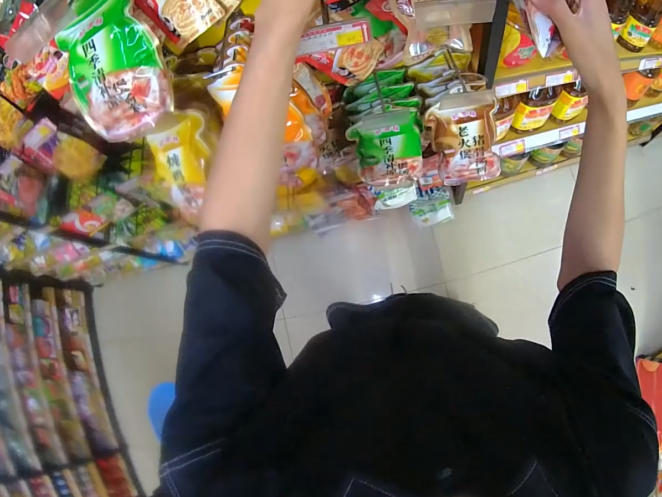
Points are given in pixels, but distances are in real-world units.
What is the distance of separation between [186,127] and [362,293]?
124.7 cm

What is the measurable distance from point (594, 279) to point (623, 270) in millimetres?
1923

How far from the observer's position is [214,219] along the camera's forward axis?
1.033 feet

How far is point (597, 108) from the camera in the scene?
0.729 feet

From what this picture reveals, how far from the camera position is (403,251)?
1.530 metres

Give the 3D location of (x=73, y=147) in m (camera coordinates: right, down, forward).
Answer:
(-0.704, -0.238, 0.690)

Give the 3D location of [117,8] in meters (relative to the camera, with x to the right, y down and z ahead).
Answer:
(-0.265, -0.266, 0.266)

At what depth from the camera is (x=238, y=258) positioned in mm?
312

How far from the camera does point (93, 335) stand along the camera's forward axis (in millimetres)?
1919

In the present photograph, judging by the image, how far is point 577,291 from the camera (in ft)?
1.043

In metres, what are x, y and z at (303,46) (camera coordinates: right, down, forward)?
(-0.038, -0.237, 0.353)

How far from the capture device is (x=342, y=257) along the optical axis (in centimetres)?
163.0

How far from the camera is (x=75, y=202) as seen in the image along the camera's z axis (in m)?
0.916

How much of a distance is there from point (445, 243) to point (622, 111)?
50.03 inches

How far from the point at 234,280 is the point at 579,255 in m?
0.381

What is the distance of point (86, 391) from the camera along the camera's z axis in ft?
5.022

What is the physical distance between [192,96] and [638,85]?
132.3 centimetres

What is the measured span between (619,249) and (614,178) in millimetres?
96
